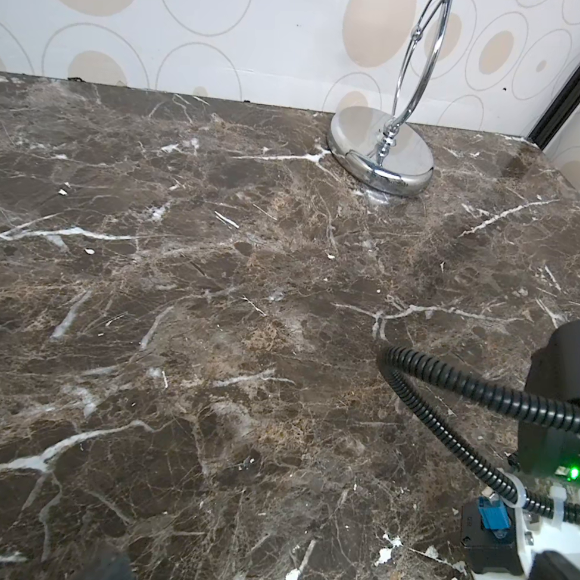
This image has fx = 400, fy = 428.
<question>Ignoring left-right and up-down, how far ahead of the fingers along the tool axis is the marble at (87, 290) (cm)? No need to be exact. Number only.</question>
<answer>21</answer>
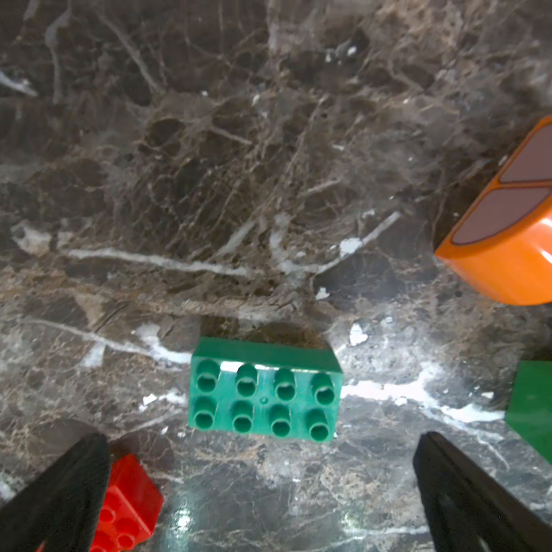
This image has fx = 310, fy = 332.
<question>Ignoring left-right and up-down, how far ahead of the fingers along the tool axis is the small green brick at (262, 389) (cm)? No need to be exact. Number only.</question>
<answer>3</answer>
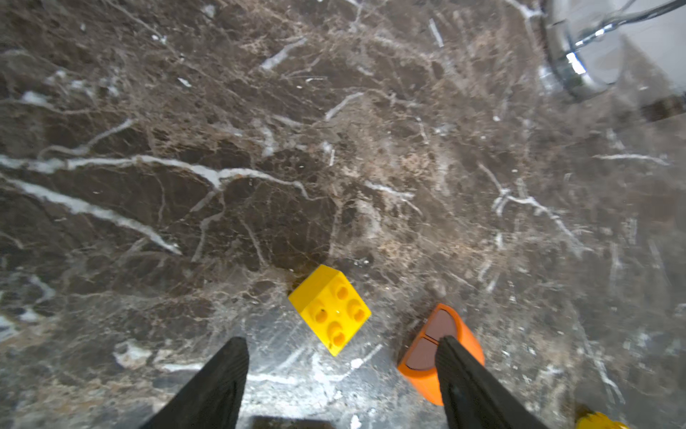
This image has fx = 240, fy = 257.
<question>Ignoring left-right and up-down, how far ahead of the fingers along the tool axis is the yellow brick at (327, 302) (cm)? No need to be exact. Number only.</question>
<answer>4</answer>
